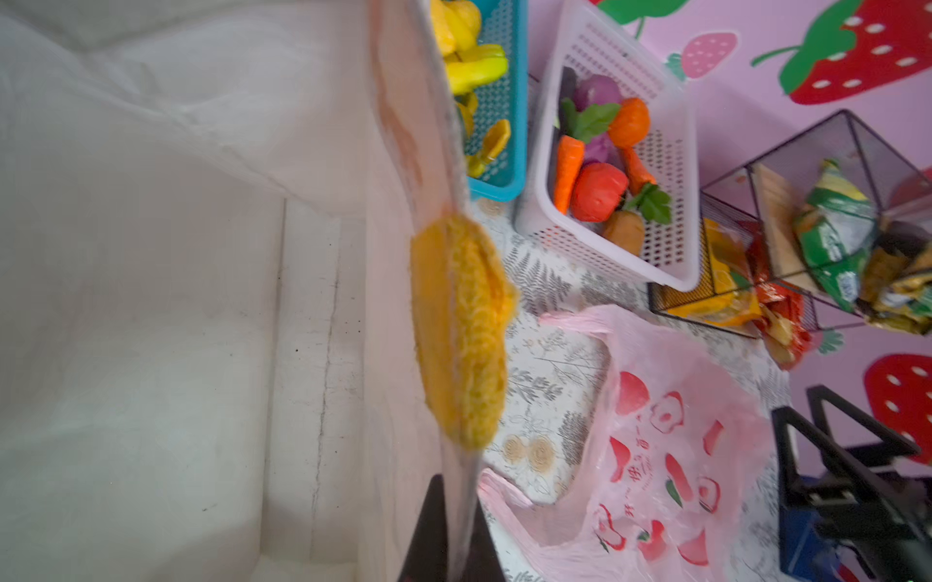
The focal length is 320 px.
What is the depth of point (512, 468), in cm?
38.1
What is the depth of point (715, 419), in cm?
49.4
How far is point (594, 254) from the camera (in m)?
0.413
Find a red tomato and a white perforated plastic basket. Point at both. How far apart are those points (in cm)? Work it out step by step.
Red tomato: pixel (600, 186), depth: about 43.6 cm
White perforated plastic basket: pixel (597, 47), depth: about 49.1 cm
Gap across the image: about 21.7 cm
Depth gap = 49.1 - 43.6 = 5.5 cm
Total distance = sqrt(gap across the image^2 + depth gap^2) = sqrt(21.7^2 + 5.5^2) = 22.4 cm
